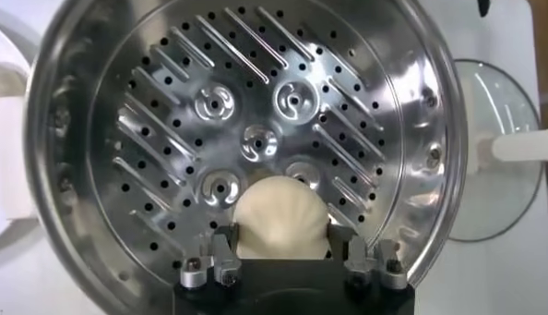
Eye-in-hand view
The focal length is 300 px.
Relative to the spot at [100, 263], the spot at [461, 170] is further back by 3.4 centimeters.
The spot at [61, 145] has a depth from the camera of 20.0 centimeters.
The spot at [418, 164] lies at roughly 26.7 centimeters from the camera.
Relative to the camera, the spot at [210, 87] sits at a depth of 26.5 centimeters.
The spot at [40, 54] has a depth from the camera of 17.8 centimeters.
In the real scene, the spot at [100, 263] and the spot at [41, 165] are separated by 7.0 centimeters, point to point.
